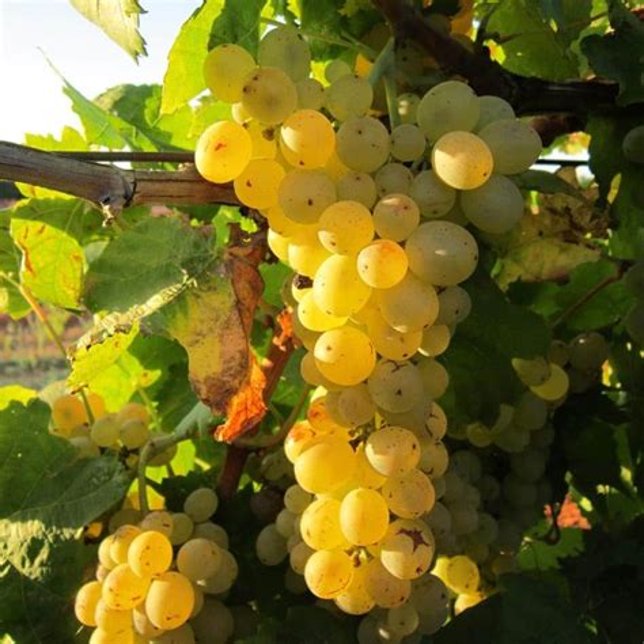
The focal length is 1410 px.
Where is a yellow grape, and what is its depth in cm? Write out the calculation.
Position in the image: (408, 549)
Edge pixels: (402, 578), (410, 519)
Size in the image = sqrt((410 - 402)^2 + (578 - 519)^2) = 60 px
True size ≈ 1.6 cm
Distance from the camera = focal length * true size / size in the image = 1410 * 1.6 / 60 = 37.6 cm
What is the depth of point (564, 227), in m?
0.481
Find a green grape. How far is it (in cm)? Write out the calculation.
Position in the image: (442, 253)
Edge pixels: (406, 243), (476, 262)
Size in the image = sqrt((476 - 406)^2 + (262 - 243)^2) = 73 px
True size ≈ 1.8 cm
Distance from the camera = focal length * true size / size in the image = 1410 * 1.8 / 73 = 34.8 cm
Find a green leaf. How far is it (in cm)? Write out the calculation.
Position in the image: (144, 264)
Edge pixels: (84, 296), (200, 235)
Size in the image = sqrt((200 - 84)^2 + (296 - 235)^2) = 131 px
True size ≈ 3.7 cm
Distance from the camera = focal length * true size / size in the image = 1410 * 3.7 / 131 = 39.8 cm
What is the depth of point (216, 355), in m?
0.388
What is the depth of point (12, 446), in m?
0.478
